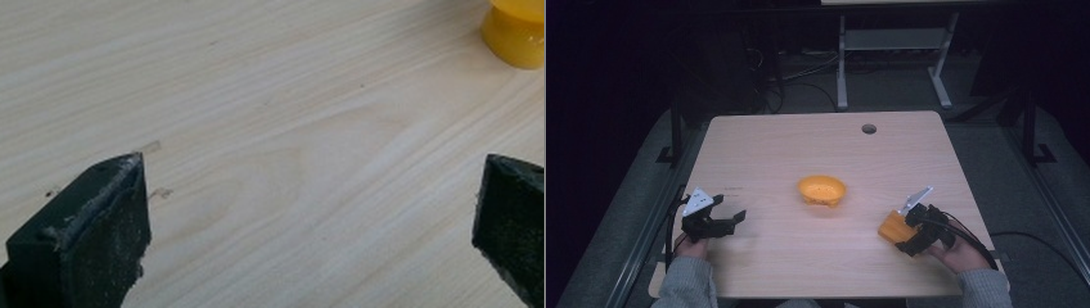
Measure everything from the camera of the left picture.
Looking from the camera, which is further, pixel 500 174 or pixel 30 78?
pixel 30 78

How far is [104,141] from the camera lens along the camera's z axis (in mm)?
200

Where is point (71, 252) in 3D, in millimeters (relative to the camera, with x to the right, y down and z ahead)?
(-31, 15, 65)

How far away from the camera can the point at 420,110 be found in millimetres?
213

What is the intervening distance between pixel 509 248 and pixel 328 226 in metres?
0.089

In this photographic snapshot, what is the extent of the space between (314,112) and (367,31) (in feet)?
0.254

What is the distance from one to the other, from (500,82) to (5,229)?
0.247 m

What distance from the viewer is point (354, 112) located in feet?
0.695

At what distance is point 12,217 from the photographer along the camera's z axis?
0.567ft

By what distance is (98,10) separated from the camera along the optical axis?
0.269 m

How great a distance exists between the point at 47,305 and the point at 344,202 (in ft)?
0.427

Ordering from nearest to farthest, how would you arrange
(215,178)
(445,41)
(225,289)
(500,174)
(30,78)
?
1. (500,174)
2. (225,289)
3. (215,178)
4. (30,78)
5. (445,41)

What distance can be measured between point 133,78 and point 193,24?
0.058m

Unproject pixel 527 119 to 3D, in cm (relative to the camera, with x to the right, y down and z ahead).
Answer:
(12.7, -1.7, 20.9)

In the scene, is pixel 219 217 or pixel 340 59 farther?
pixel 340 59

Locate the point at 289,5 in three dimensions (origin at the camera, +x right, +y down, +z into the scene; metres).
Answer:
(0.011, -0.097, 0.275)

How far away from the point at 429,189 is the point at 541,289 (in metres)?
0.106

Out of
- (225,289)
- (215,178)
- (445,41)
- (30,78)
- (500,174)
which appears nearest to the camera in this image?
(500,174)

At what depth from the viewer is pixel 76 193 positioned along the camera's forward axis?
7.7 centimetres

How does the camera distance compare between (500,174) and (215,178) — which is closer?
(500,174)

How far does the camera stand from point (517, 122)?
208mm

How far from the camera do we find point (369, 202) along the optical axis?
0.585 ft

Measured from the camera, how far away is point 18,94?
0.722 ft
